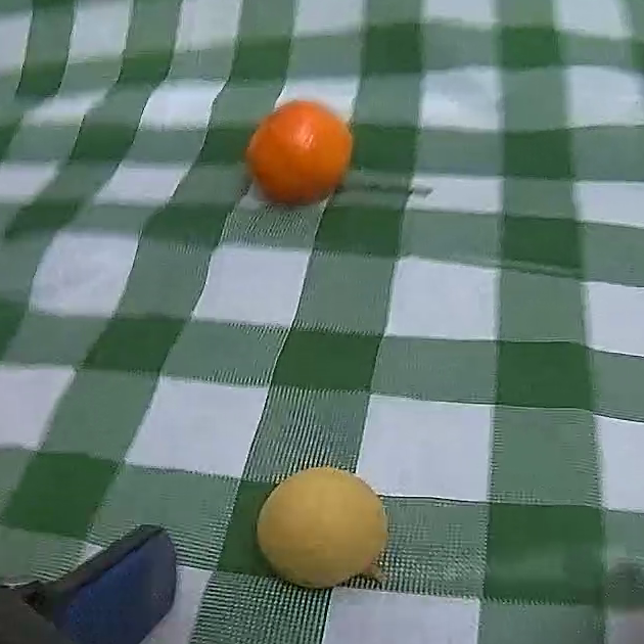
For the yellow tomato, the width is 0.029 meters.
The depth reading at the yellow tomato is 0.156 meters.
